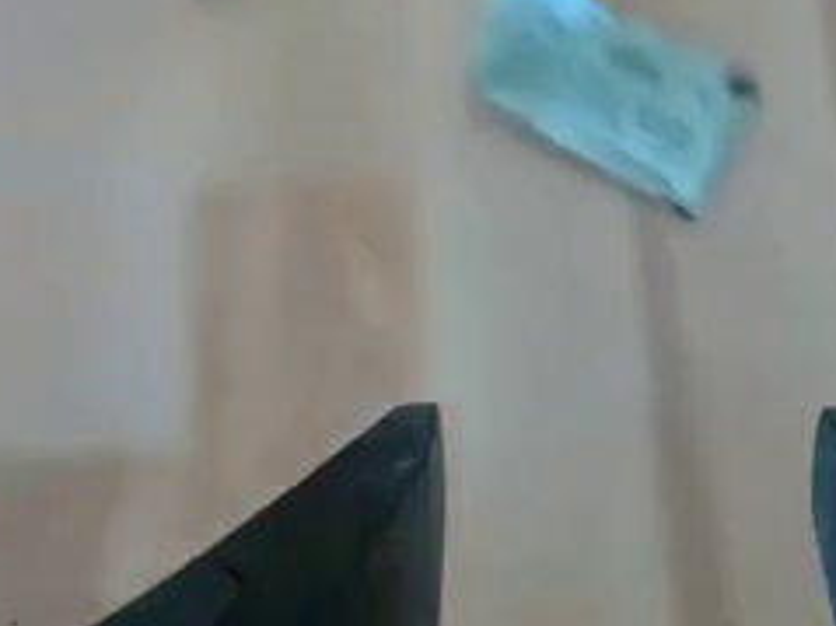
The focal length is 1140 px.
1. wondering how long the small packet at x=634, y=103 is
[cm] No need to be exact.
around 6 cm
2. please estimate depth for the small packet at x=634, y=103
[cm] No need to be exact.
I'd estimate 23 cm.
